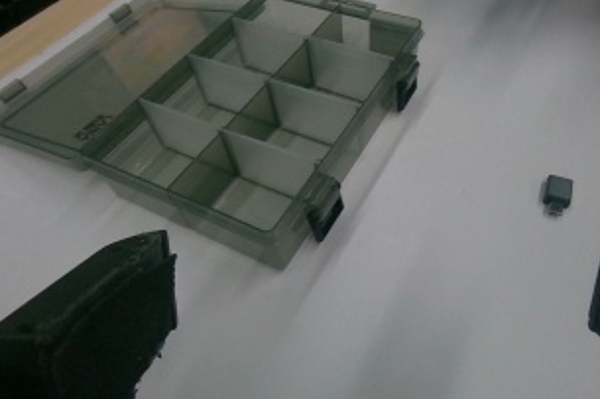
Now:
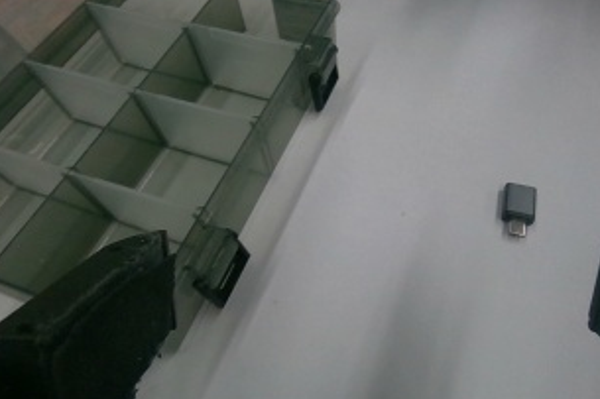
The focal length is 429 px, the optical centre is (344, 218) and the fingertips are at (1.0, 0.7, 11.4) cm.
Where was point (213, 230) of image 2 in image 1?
[326, 178]
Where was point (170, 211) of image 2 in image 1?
[294, 160]
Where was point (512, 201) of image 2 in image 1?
[553, 188]
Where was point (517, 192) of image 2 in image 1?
[557, 182]
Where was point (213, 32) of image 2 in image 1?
[327, 44]
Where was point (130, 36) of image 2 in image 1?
[258, 44]
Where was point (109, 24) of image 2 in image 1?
[243, 34]
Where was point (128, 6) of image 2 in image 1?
[255, 24]
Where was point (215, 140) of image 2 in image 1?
[322, 122]
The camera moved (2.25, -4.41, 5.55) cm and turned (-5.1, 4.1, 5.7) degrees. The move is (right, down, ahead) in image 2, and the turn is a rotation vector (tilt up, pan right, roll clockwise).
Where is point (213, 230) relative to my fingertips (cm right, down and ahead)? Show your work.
Same point in image 1: (326, 178)
Lens distortion: small
With the camera's turn undone = (326, 178) rotated by (5.1, -4.1, -5.7) degrees = (289, 142)
Disparity in y = 142 - 230 = -88 px
Pixels from centre = 142 - 218 = -76 px
Depth = (focal length * move down - pixels from centre * move ahead) / disparity = (429 * (-4.41) - (-76) * 5.55) / (-88) = (-1891.89 - (-421.8)) / (-88) = -1470.09 / (-88) = 16.7 cm
Right of the camera = (x - centre x) * depth / focal length = (213 - 344) * 16.7 / 429 = -5.1 cm
Down from the camera = (y - centre y) * depth / focal length = (230 - 218) * 16.7 / 429 = 0.5 cm
Offset = (right, down, depth) - fingertips = (-5.1, 0.5, 16.7) - (1.0, 0.7, 11.4) = (-6.1, -0.2, 5.3) cm
Would closing now pinch that exact spot? no
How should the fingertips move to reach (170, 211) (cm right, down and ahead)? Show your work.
Same point in image 1: (294, 160)
Lens distortion: small
With the camera's turn undone = (294, 160) rotated by (5.1, -4.1, -5.7) degrees = (254, 127)
Disparity in x = 254 - 170 = 84 px
Pixels from centre = 254 - 344 = -90 px
Depth = (focal length * move right - pixels from centre * move ahead) / disparity = (429 * 2.25 - (-90) * 5.55) / 84 = (965.25 - (-499.5)) / 84 = 1464.75 / 84 = 17.4 cm
Right of the camera = (x - centre x) * depth / focal length = (170 - 344) * 17.4 / 429 = -7.1 cm
Down from the camera = (y - centre y) * depth / focal length = (211 - 218) * 17.4 / 429 = -0.3 cm
Offset = (right, down, depth) - fingertips = (-7.1, -0.3, 17.4) - (1.0, 0.7, 11.4) = (-8.1, -1.0, 6.0) cm
Would closing now pinch that exact spot? no
